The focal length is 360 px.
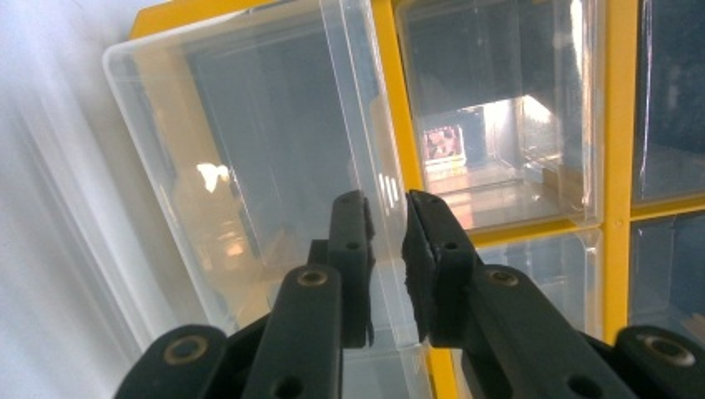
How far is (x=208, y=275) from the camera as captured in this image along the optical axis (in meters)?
0.173

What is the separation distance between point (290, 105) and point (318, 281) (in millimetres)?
120

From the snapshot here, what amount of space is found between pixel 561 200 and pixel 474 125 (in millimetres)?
70

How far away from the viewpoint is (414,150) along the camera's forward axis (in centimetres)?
16.7

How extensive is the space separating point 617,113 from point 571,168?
33 millimetres

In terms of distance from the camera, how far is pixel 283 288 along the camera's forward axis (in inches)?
2.71

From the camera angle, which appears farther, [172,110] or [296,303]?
[172,110]

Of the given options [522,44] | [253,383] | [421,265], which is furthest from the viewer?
[522,44]

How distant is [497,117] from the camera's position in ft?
0.733

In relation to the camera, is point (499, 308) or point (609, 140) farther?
point (609, 140)

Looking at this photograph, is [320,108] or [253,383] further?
[320,108]

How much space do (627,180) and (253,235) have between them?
18.1 centimetres

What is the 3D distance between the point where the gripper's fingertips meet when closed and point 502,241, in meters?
0.095

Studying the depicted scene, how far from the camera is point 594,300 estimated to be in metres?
0.176

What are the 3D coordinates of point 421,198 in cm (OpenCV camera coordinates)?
(2.0, 0.0, 10.7)

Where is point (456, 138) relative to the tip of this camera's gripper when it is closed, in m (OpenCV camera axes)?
(0.056, -0.046, 0.116)

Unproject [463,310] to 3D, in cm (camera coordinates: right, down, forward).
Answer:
(2.4, 2.4, 7.8)

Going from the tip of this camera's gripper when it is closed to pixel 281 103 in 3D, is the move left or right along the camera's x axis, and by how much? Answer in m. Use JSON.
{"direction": "left", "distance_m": 0.044}

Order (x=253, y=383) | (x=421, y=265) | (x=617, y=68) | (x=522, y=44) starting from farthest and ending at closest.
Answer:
(x=522, y=44), (x=617, y=68), (x=421, y=265), (x=253, y=383)

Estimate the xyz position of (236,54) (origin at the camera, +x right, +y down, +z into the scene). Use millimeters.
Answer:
(-53, -66, 163)

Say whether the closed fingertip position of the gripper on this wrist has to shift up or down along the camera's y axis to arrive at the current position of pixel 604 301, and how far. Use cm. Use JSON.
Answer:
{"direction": "down", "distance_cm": 4.3}

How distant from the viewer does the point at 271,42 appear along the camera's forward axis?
16.0 cm

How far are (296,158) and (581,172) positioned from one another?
136 millimetres

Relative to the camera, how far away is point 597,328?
0.180 meters

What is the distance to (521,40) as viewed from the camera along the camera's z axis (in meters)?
0.210

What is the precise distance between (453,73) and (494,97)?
0.029m

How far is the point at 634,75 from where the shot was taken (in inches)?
5.84
